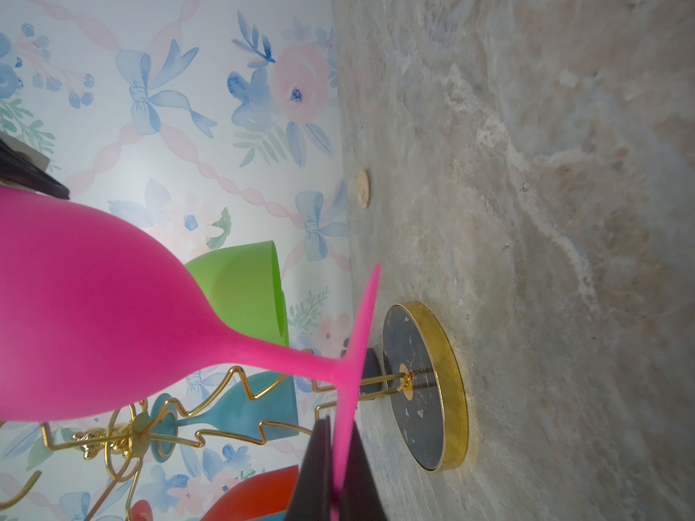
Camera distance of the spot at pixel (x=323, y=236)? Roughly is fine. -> 26 inches
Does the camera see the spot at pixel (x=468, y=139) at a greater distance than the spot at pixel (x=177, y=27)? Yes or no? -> no
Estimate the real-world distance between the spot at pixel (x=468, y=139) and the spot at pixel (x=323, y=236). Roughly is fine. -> 18 inches
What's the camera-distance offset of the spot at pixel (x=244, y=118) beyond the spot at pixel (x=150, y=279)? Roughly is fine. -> 20 inches
